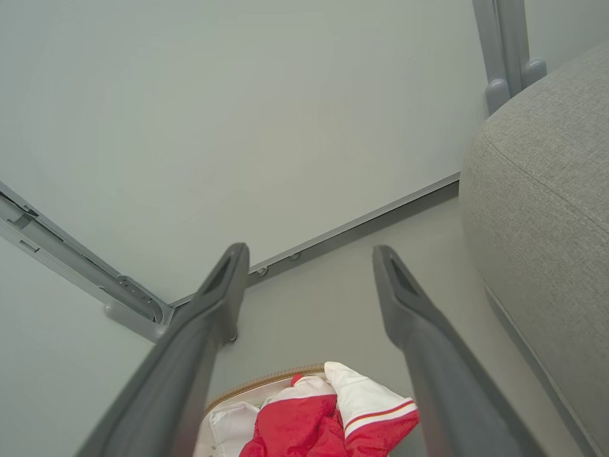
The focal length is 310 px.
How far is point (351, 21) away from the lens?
0.49 m

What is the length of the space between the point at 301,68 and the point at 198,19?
0.589ft

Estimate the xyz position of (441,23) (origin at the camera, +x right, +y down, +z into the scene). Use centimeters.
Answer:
(22.6, -33.8, 50.3)

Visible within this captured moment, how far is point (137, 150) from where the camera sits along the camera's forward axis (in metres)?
0.61

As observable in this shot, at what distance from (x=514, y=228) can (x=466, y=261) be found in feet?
1.16

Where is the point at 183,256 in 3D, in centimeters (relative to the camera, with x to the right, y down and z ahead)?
(-30.6, 7.2, 78.4)

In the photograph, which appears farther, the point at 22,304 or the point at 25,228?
the point at 25,228

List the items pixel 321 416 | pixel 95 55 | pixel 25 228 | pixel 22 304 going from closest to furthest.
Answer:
pixel 321 416
pixel 95 55
pixel 22 304
pixel 25 228

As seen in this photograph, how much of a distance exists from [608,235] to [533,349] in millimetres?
212

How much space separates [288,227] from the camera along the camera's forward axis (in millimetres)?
745

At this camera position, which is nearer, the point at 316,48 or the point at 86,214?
the point at 316,48

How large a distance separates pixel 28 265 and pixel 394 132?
772 mm

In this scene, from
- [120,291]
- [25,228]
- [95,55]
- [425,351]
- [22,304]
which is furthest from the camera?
[120,291]

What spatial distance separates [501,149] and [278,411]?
43.1cm

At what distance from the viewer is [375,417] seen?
0.34 m

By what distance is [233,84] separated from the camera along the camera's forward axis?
1.777 feet

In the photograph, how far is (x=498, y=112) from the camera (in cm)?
34.6

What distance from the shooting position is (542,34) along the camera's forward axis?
0.52 meters

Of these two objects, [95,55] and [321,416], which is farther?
[95,55]

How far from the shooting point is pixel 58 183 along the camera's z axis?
637 mm

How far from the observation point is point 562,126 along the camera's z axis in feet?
0.86

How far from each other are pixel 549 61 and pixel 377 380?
644 mm

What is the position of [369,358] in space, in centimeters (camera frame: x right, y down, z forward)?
(12.1, 23.8, 57.1)
